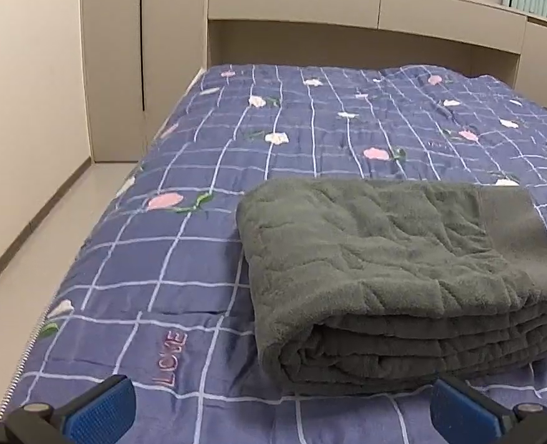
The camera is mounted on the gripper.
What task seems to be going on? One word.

Folding

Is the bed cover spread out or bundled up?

The bed cover is spread out over the bed.

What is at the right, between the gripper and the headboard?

It is a thick grey-green quilted blanket.

Tell me the distance between the camera and the purple checked bedspread at pixel <186, 273>.

16.4 inches.

